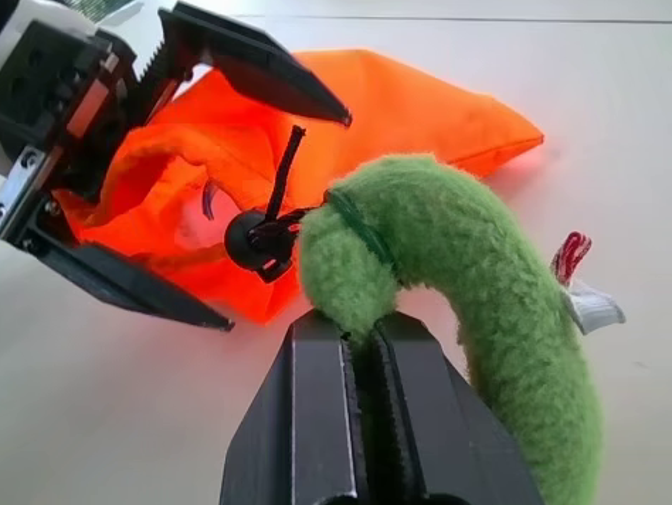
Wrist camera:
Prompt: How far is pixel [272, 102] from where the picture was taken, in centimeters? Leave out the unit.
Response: 19.0

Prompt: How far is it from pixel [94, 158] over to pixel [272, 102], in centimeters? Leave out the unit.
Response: 6.3

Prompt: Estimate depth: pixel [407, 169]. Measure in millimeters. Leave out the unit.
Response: 96

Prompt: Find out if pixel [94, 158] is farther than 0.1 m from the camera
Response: Yes.

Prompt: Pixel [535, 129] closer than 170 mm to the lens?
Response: No.

